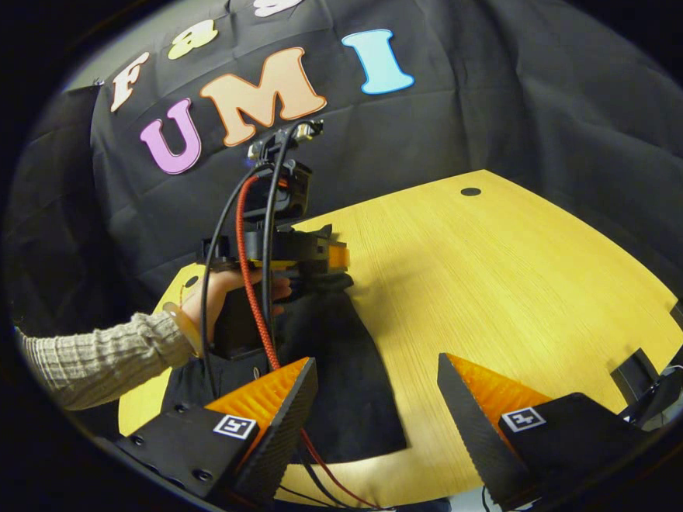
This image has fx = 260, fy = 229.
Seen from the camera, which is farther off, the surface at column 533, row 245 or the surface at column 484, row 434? The surface at column 533, row 245
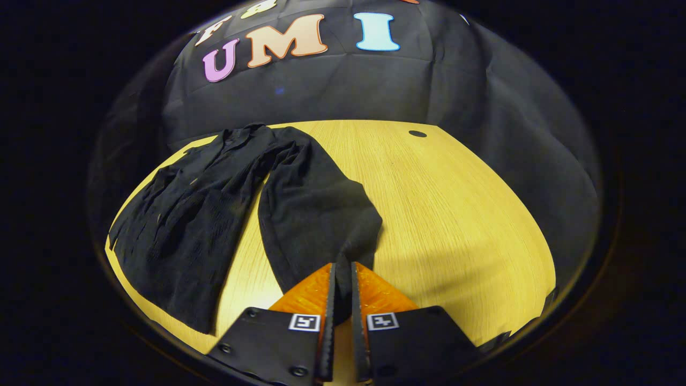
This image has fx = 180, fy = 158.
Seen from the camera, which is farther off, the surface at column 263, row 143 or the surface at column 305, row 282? The surface at column 263, row 143
